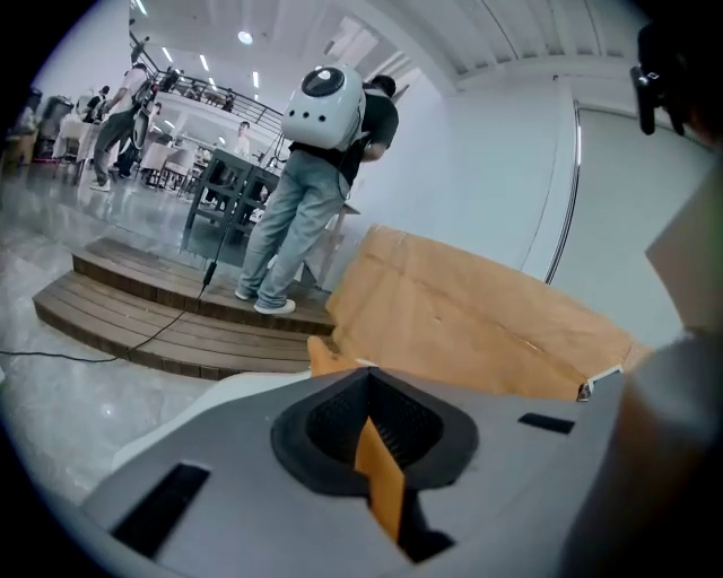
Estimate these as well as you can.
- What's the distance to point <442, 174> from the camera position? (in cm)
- about 99.4 centimetres
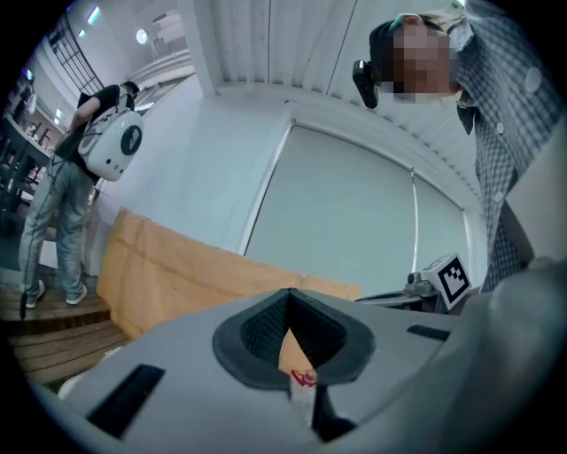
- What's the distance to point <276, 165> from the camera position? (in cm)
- about 118.3 centimetres
